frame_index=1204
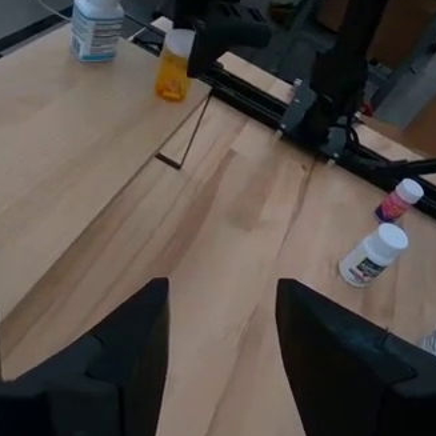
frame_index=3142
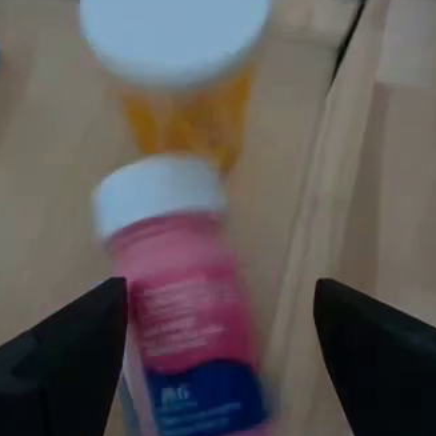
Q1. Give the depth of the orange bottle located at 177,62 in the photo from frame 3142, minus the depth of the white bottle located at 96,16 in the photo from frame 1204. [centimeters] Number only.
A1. -36.8

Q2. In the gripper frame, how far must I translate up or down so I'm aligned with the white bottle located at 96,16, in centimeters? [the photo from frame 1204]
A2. up by 11.0

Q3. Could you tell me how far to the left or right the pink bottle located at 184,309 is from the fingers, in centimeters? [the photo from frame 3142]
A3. left by 1.1

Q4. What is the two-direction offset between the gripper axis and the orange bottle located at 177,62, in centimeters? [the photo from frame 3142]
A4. left by 1.3, up by 5.7

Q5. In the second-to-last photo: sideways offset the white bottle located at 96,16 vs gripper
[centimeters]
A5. left by 11.1

